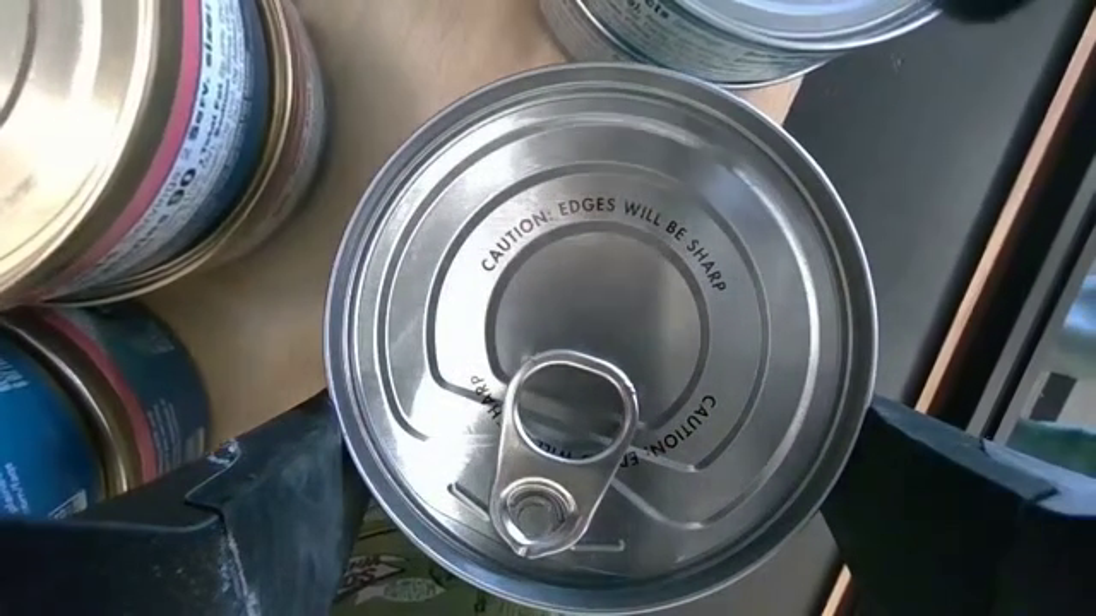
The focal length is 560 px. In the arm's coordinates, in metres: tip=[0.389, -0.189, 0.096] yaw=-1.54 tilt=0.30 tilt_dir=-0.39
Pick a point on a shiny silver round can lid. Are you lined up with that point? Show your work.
Shiny silver round can lid: pixel (598, 334)
Going straight down, the gripper lands at: (599, 403)
Gap right in the picture ≈ -0.005 m
Gap up in the picture ≈ 0.015 m
Picture right, in the arm's axes = (cos(yaw), sin(yaw)) = (cos(-1.54), sin(-1.54)) = (0.031, -1.000)
Picture up, in the arm's axes = (-sin(yaw), cos(yaw)) = (1.000, 0.031)
Move = gap right × picture right + gap up × picture up = -0.005 × (0.031, -1.000) + 0.015 × (1.000, 0.031) = (0.015, 0.005) m
New position = tip + move = (0.389, -0.189) + (0.015, 0.005) = (0.404, -0.184) m
Distance to move = √(0.015² + 0.005²) = 0.016 m
Lined up (within 0.02 m)? 0.016 < 0.02, so yes
